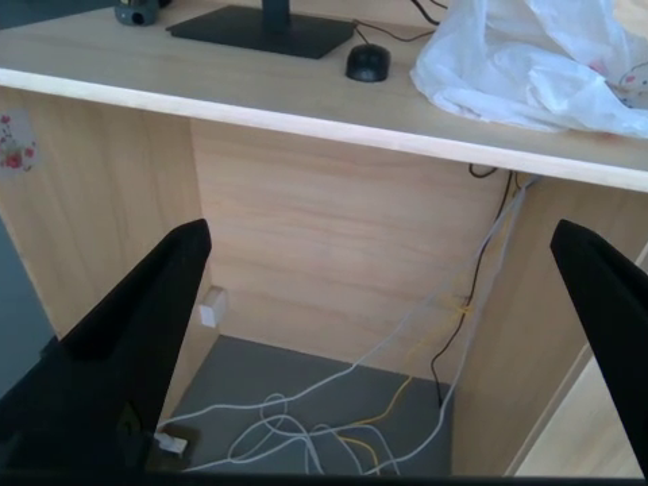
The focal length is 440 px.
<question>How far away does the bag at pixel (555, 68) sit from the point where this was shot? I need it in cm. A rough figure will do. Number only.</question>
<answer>36</answer>
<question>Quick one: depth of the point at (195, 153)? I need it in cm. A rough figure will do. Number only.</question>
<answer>103</answer>
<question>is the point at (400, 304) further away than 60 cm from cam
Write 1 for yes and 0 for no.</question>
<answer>1</answer>
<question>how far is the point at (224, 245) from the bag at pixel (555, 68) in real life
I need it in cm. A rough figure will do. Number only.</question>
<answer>94</answer>
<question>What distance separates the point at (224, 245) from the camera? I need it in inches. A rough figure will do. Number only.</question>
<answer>46</answer>
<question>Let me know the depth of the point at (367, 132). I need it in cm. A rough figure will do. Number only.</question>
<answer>40</answer>
